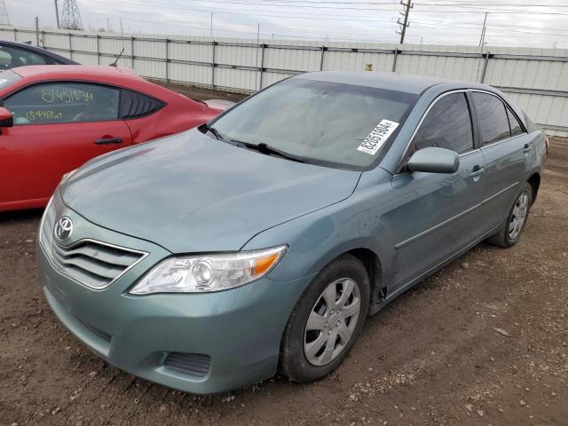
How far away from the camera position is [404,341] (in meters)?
3.04

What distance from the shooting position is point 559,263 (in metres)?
4.60

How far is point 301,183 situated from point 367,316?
1006 millimetres

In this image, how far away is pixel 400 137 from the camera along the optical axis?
292cm

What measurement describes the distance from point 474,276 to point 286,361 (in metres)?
2.47

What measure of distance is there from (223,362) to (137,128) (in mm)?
3169

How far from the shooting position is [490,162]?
12.4 ft

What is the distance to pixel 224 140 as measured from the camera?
128 inches

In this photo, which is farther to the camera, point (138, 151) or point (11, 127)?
point (11, 127)

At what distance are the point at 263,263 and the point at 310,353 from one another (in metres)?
0.65

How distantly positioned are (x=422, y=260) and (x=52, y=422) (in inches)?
90.9

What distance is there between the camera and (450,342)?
10.1 ft

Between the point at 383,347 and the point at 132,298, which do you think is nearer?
the point at 132,298

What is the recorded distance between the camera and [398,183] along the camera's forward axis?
2.79 metres

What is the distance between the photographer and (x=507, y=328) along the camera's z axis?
10.9 ft

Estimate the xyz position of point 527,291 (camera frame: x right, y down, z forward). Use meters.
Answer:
(2.03, 0.66, 3.93)

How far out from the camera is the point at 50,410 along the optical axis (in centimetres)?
220

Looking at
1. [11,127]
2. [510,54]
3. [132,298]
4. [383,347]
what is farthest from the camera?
[510,54]

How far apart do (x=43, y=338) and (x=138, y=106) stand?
2.66 m

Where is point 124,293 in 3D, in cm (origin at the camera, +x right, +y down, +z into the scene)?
(-68, 34, 202)

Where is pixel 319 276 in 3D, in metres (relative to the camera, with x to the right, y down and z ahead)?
(0.17, 0.31, 2.27)

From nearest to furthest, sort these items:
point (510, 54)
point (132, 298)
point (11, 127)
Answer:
point (132, 298), point (11, 127), point (510, 54)
